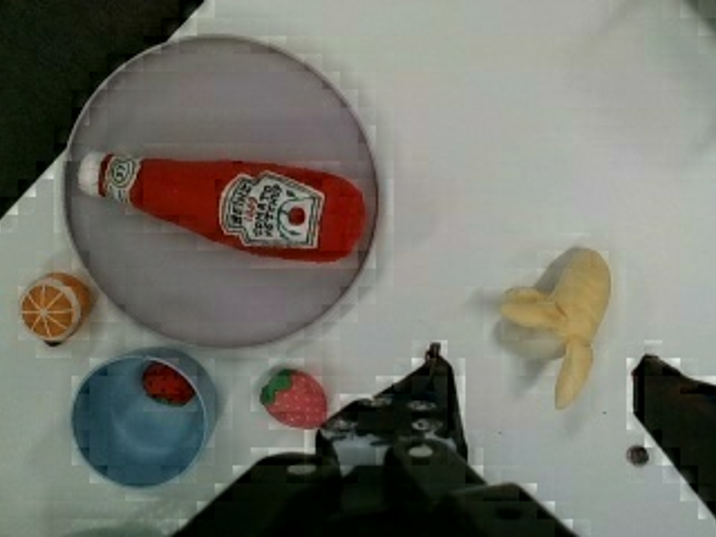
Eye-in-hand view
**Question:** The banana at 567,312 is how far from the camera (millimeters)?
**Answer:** Around 544 millimeters.

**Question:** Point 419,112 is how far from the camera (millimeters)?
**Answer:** Around 578 millimeters.

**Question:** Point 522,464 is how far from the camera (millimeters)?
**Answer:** Around 573 millimeters.

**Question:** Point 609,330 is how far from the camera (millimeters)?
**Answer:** Around 565 millimeters.

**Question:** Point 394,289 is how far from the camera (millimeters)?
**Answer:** Around 580 millimeters.

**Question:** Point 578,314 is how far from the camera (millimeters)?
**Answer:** Around 543 millimeters.

